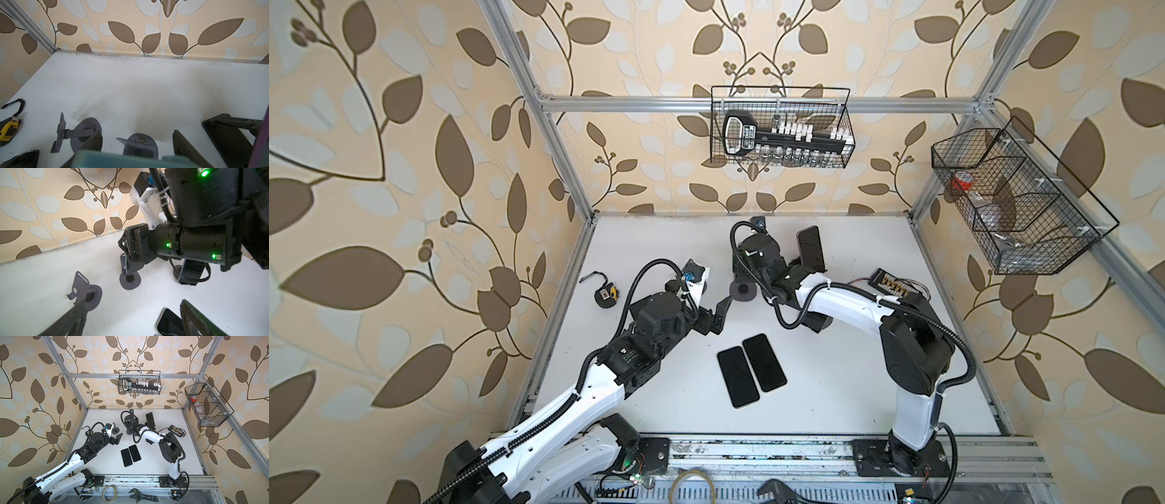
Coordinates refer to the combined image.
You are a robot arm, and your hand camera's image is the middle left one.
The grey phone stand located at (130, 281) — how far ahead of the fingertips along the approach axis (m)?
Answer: Close to 0.215 m.
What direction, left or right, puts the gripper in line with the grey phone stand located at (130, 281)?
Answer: Going by the photo, left.
